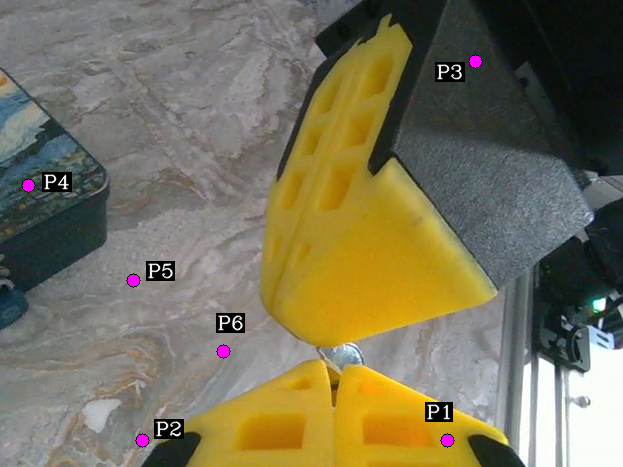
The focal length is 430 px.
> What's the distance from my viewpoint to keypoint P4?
25.6 cm.
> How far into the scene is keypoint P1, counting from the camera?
6.2 cm.
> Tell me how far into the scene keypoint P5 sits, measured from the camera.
32.6 cm.
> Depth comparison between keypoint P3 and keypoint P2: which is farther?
Keypoint P2.
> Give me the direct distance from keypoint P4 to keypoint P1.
27.7 cm.
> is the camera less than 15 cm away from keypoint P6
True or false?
False.
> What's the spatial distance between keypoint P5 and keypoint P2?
11.3 cm.
